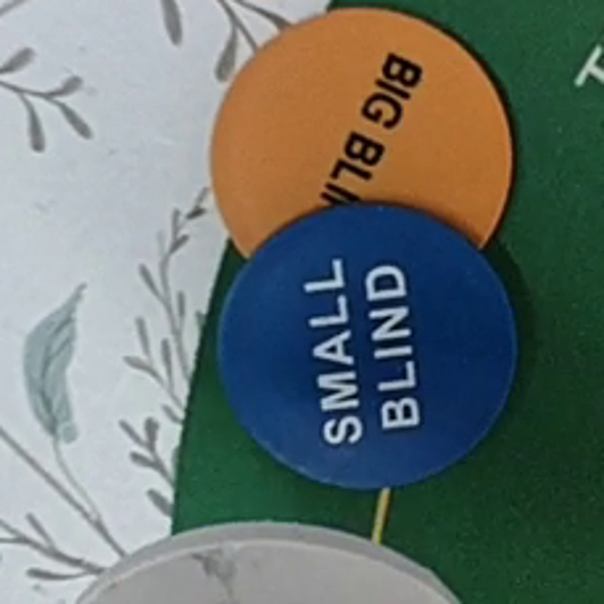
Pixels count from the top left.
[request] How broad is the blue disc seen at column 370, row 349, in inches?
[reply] 1.9 in
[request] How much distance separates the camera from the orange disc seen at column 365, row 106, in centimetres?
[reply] 14.0 cm
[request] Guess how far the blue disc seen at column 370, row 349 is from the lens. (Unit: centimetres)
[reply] 14.1 cm
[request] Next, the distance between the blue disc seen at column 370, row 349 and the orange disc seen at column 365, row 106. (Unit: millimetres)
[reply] 38 mm
